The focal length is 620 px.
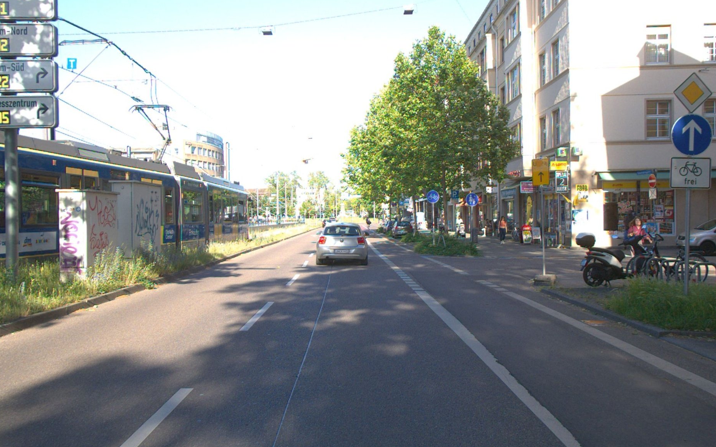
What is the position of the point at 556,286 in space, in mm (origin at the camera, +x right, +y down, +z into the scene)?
(4266, 1306, 13388)

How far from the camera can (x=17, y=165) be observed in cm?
1387

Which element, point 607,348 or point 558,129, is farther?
point 558,129

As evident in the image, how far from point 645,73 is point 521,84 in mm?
7705

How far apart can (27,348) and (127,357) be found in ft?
4.25

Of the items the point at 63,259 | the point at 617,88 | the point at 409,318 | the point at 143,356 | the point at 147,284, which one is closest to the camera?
the point at 143,356

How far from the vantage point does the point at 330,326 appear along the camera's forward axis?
8921 millimetres

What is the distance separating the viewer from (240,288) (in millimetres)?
13958

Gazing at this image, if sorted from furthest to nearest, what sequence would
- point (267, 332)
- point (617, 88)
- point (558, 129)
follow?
point (558, 129), point (617, 88), point (267, 332)

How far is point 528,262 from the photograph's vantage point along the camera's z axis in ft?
75.7

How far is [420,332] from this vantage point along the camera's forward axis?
8.44 metres

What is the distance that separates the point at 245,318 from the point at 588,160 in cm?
2390

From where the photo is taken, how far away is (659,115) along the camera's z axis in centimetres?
2999

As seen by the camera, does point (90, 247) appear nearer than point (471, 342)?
No

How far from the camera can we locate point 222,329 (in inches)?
342

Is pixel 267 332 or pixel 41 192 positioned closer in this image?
pixel 267 332

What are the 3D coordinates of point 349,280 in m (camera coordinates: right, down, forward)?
(-0.20, 1.39, 15.87)

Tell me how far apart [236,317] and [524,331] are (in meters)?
4.34

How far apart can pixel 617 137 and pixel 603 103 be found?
1.73 meters

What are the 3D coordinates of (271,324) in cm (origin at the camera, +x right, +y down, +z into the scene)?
(-124, 138, 891)

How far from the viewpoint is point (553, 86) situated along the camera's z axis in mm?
32481

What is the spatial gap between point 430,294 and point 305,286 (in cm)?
302

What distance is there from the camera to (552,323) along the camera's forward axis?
30.5ft
